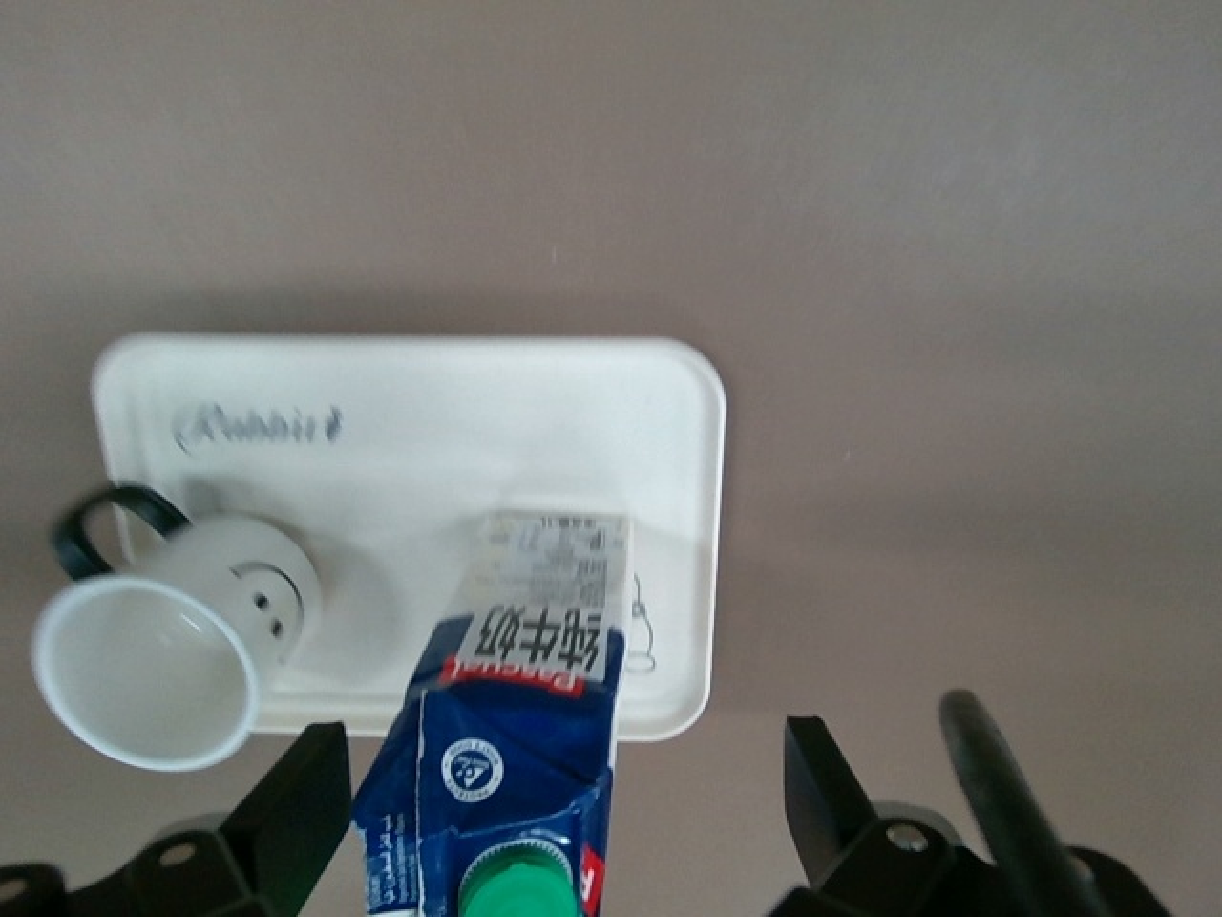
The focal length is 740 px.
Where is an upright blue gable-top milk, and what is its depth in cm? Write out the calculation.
Pixel: (512, 734)
Edges: (403, 706), (616, 725)
Span in pixels = √((616 - 403)² + (725 - 706)²) = 214 px
True span ≈ 6.4 cm
Distance = focal length × true span / span in pixels = 740 × 6.4 / 214 = 22.1 cm
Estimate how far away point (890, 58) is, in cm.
32.1
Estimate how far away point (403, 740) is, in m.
0.209
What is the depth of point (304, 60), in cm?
32.6
